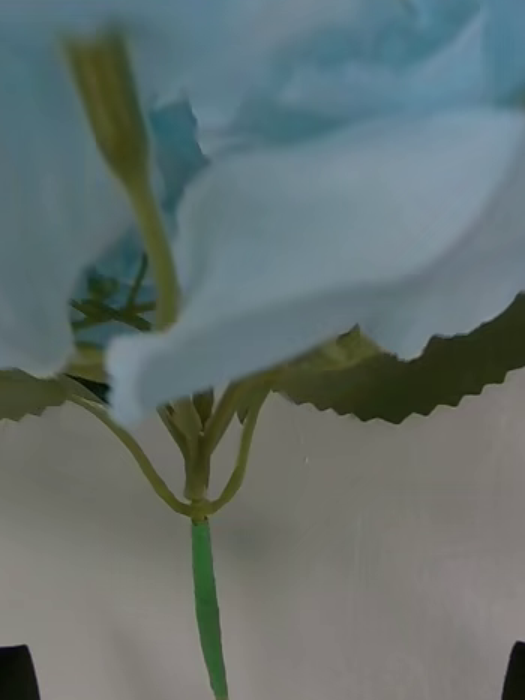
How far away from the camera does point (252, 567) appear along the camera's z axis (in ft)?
0.527

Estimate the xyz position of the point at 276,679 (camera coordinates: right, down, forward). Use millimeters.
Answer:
(4, 94, 163)

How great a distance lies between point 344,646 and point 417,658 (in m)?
0.020

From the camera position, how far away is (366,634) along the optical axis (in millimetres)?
160

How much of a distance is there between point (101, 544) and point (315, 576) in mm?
61

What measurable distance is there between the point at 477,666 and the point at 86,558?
11.3cm

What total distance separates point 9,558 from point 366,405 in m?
0.111

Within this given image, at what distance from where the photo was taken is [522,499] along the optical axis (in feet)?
0.501

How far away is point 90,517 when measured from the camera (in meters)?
0.163

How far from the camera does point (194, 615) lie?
0.536 ft

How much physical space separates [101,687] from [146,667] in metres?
0.016

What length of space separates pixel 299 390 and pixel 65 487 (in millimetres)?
71

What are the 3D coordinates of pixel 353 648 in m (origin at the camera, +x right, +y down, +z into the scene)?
(0.025, 0.083, 0.160)

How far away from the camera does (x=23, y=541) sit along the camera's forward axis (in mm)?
165

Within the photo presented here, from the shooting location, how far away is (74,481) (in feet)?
0.532

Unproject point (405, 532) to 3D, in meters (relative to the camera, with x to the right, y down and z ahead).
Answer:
(0.038, 0.049, 0.156)

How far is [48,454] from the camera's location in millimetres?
162

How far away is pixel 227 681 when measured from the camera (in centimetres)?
16.5
